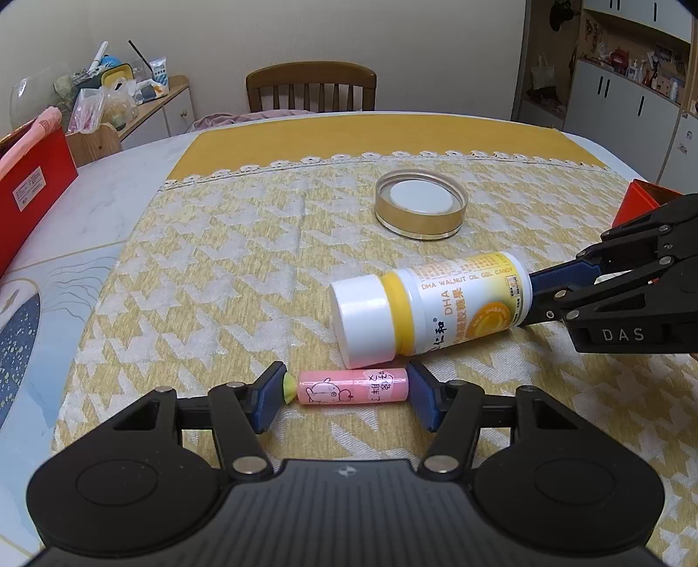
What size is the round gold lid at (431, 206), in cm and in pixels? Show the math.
True span ≈ 7.1 cm
Opposite edges: (375, 195), (464, 213)
Span in the image = √((464 − 375)² + (213 − 195)²) = 91 px
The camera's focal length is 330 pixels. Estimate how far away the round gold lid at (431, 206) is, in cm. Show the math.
Depth = focal length × true span / span in the image = 330 × 7.1 / 91 = 25.7 cm
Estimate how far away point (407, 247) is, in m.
0.239
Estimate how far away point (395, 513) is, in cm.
4.6
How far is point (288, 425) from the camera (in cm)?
14.8
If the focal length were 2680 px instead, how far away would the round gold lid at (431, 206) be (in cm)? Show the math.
Depth = focal length × true span / span in the image = 2680 × 7.1 / 91 = 209.1 cm
